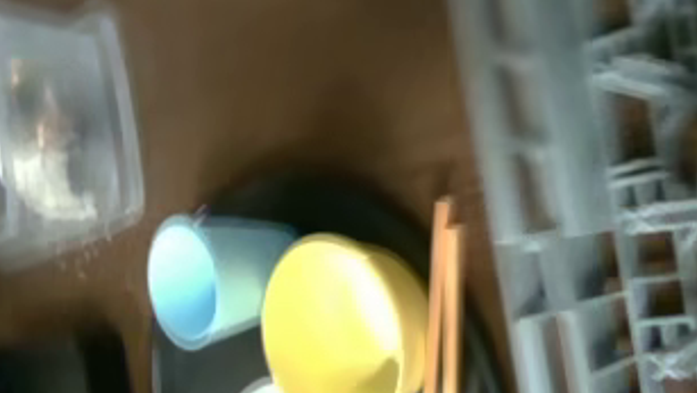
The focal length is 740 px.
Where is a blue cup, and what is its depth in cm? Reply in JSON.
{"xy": [216, 253], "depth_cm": 44.3}
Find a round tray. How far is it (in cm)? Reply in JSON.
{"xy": [314, 203], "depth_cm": 49.7}
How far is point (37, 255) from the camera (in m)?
0.781
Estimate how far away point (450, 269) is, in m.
0.416
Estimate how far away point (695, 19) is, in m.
0.326
